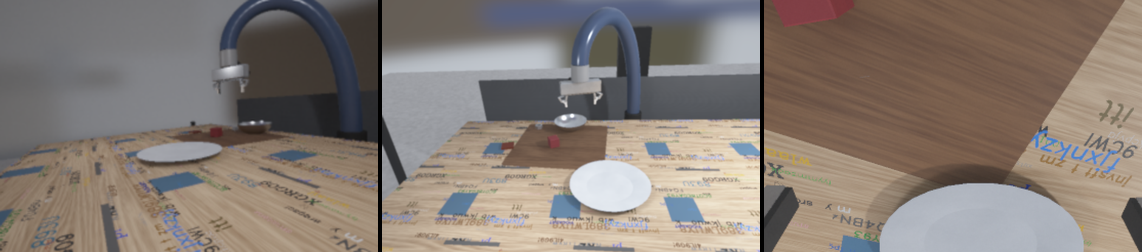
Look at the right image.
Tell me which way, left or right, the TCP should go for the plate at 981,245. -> right
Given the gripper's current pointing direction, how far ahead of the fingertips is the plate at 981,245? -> roughly 18.0 cm
